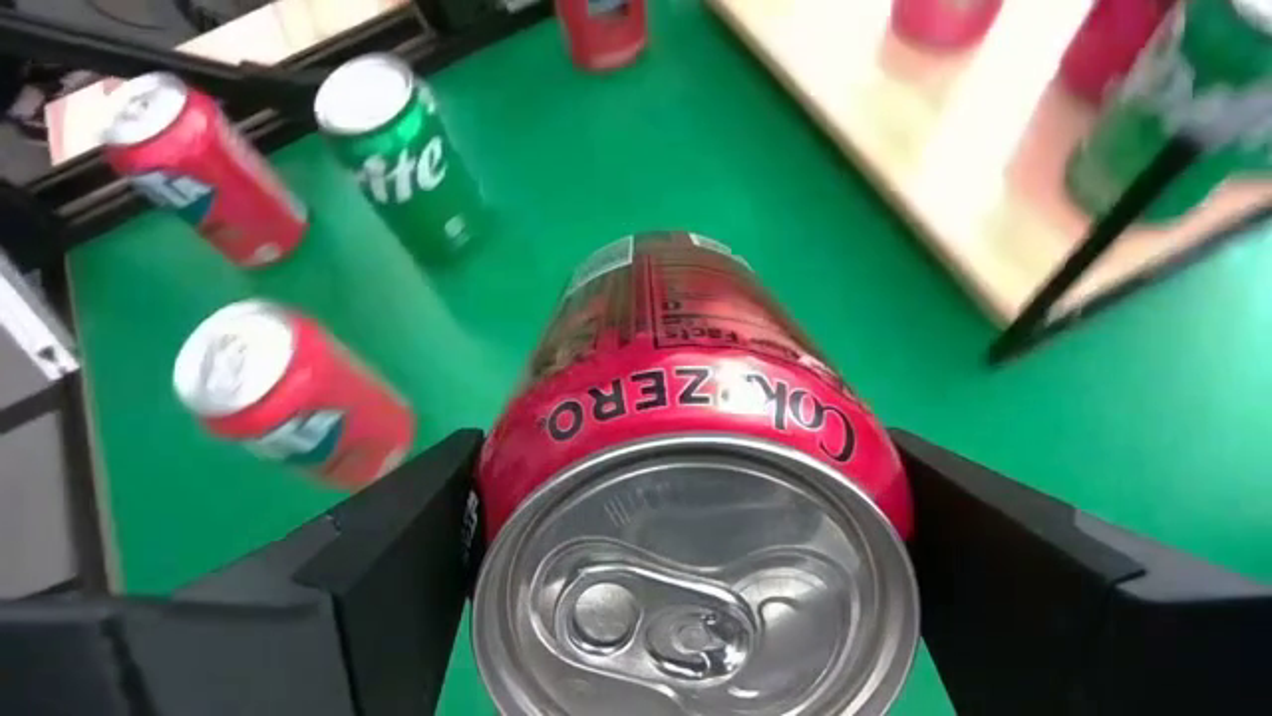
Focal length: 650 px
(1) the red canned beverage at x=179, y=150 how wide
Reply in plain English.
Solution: The real-world width of the red canned beverage at x=179, y=150 is close to 6.1 cm.
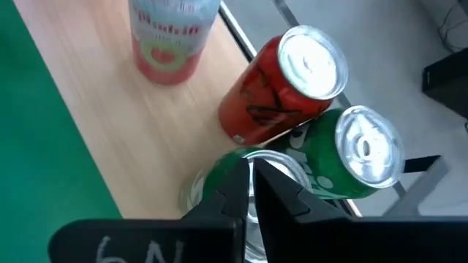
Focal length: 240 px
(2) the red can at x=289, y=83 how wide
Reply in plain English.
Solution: The real-world width of the red can at x=289, y=83 is close to 6.0 cm.
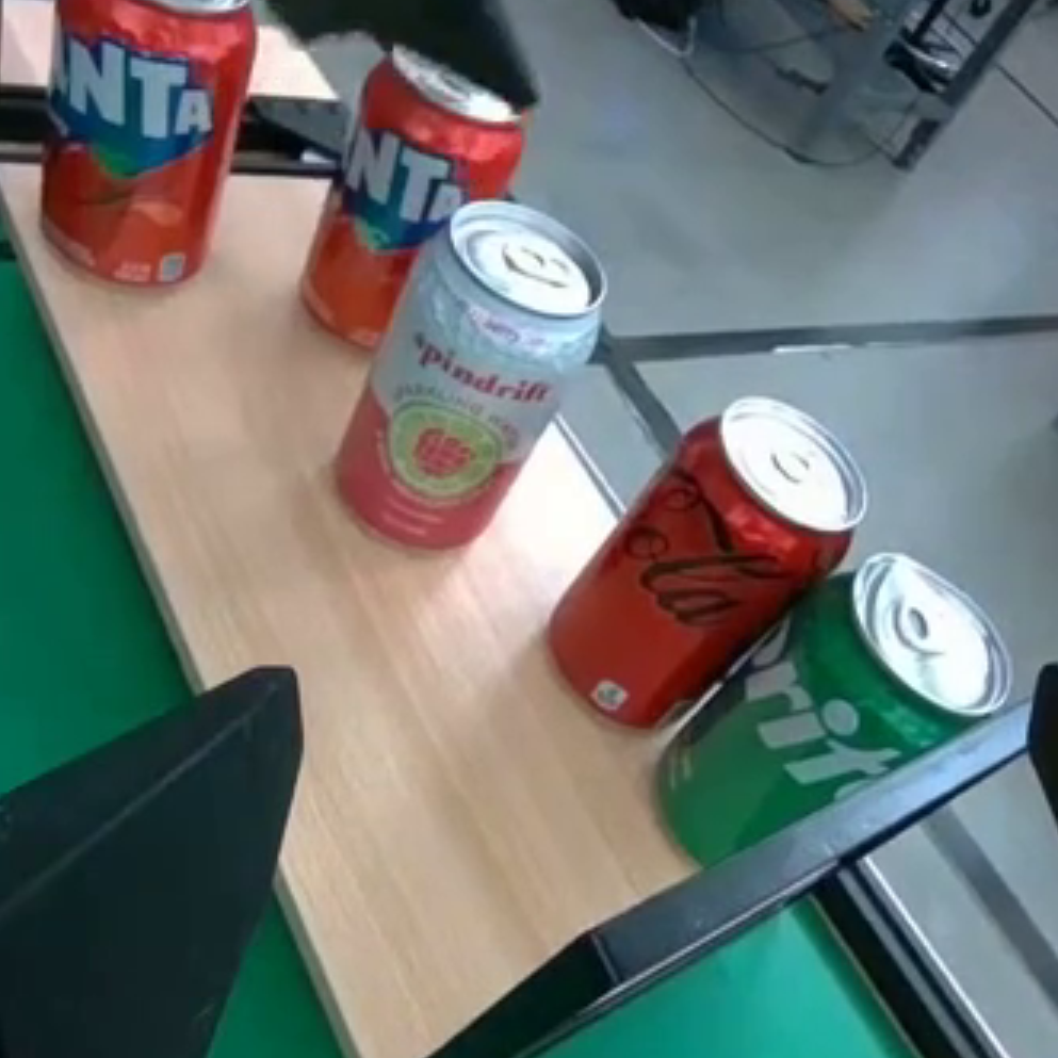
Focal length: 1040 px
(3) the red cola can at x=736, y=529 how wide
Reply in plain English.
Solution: The real-world width of the red cola can at x=736, y=529 is close to 5.9 cm.
